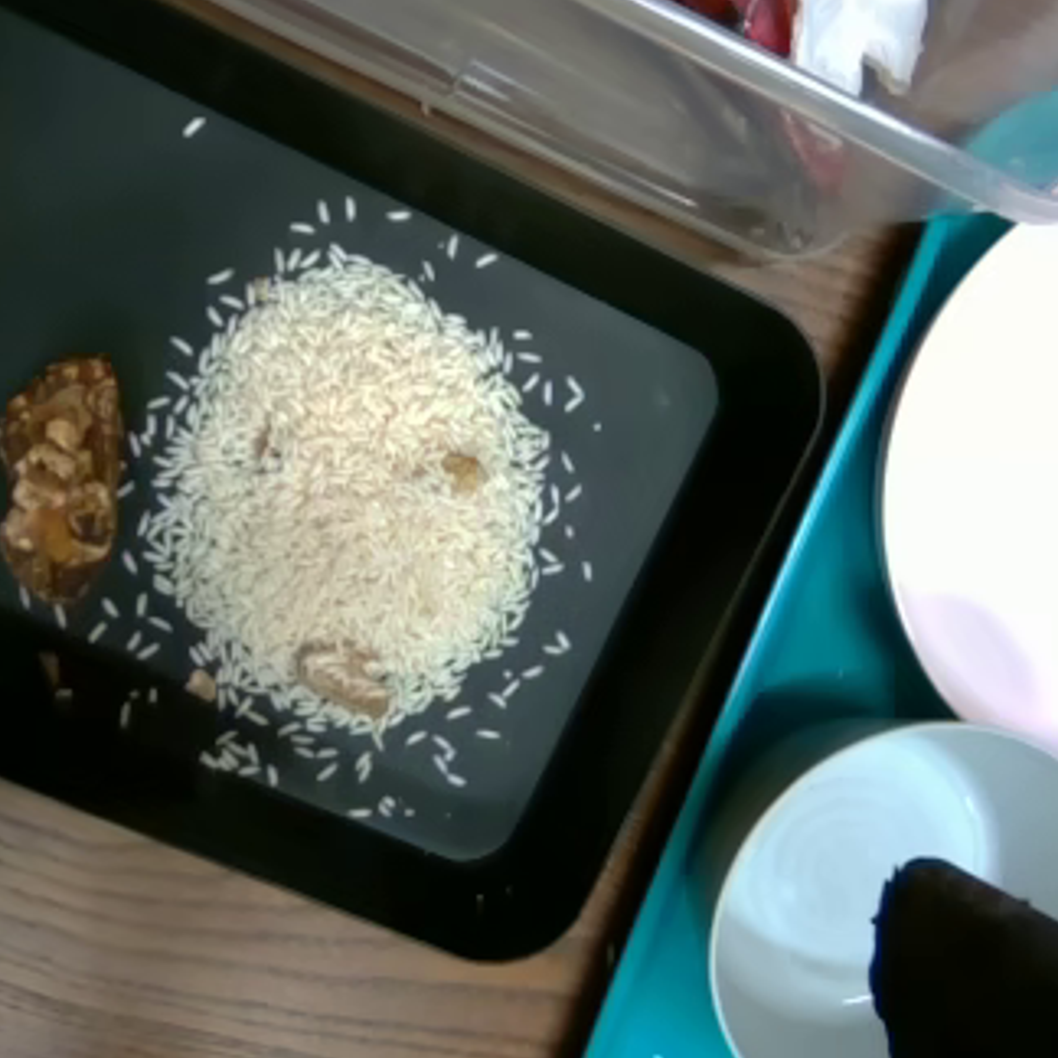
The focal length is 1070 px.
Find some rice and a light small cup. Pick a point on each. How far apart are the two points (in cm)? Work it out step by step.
Rice: pixel (324, 543), depth: about 29.1 cm
Light small cup: pixel (870, 798), depth: about 31.6 cm
Difference in the image plane: about 17.9 cm
Depth difference = 31.6 - 29.1 = 2.5 cm
Total distance = sqrt(difference in the image plane^2 + depth difference^2) = sqrt(17.9^2 + 2.5^2) = 18.1 cm
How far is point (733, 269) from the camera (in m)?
0.301
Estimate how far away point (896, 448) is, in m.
0.293
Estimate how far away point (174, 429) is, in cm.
28.9
